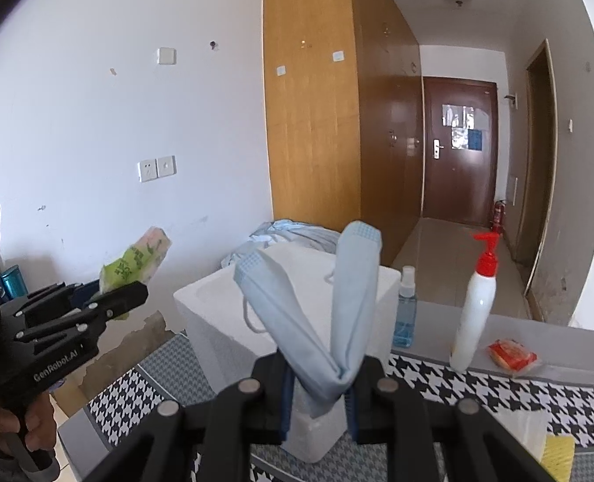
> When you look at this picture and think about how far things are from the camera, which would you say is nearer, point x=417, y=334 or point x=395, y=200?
point x=417, y=334
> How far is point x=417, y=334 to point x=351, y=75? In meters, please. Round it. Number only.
1.3
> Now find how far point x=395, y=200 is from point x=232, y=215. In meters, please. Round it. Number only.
1.3
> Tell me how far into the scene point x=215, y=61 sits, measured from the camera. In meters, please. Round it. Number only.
1.1
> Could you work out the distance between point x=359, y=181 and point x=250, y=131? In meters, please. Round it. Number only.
0.7
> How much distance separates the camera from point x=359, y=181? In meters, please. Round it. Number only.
1.4
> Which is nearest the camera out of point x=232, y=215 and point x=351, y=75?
point x=351, y=75
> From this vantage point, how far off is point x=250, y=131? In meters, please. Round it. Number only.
1.4
